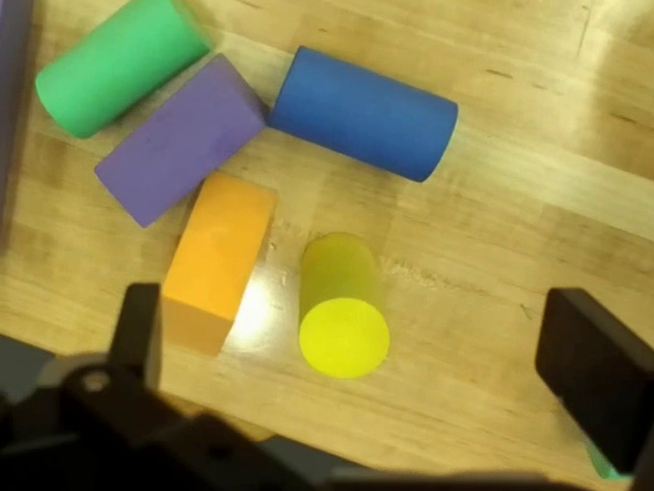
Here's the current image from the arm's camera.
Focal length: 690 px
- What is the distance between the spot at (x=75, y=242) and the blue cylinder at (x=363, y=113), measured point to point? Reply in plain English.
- Taking depth into account, the spot at (x=75, y=242) and the blue cylinder at (x=363, y=113) are 172mm apart.
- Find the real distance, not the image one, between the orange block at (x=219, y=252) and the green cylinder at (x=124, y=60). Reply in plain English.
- A straight line from the orange block at (x=219, y=252) to the green cylinder at (x=124, y=60) would be 96mm long.
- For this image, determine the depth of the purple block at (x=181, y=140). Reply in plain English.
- From the viewpoint of this photo, the purple block at (x=181, y=140) is 303mm away.
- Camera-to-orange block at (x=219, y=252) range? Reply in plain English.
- In camera coordinates, the orange block at (x=219, y=252) has a depth of 318mm.
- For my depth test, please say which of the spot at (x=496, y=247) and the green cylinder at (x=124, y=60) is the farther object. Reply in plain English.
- Between the spot at (x=496, y=247) and the green cylinder at (x=124, y=60), the greater distance from the camera belongs to the spot at (x=496, y=247).
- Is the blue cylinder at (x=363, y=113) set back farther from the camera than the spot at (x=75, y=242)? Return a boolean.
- False
